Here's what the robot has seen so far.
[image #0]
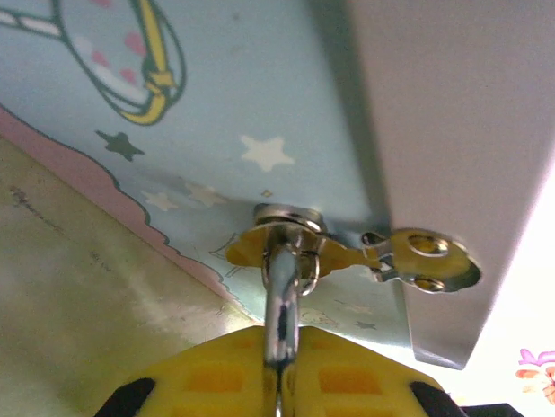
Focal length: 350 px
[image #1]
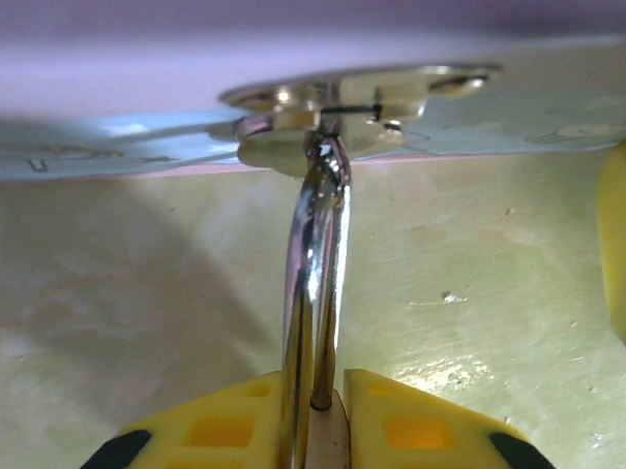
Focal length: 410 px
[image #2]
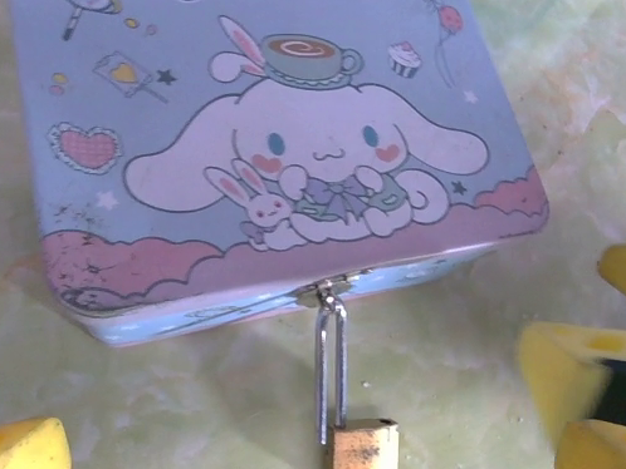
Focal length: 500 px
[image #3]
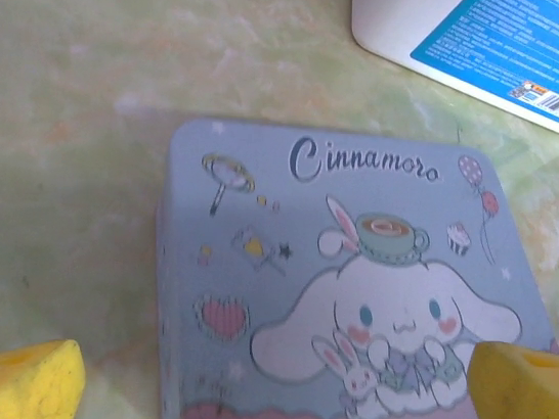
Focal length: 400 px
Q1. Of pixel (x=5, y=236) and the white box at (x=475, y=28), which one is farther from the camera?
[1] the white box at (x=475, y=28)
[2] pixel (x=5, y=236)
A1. 1

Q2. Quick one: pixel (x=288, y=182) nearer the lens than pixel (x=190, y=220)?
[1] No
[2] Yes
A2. 1

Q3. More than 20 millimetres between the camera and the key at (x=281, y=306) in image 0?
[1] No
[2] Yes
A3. 2

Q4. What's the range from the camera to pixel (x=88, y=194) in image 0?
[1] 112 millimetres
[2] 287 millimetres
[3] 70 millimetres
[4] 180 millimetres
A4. 3

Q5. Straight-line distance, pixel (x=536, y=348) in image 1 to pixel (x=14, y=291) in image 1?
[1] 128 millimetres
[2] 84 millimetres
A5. 1

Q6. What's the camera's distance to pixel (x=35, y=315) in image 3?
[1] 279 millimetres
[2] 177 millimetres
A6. 2

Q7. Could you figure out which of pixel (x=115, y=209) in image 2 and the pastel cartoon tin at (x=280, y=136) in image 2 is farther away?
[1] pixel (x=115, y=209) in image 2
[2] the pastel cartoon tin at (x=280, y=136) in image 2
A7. 2

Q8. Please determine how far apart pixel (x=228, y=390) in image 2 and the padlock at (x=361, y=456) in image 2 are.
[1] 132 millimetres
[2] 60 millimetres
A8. 2

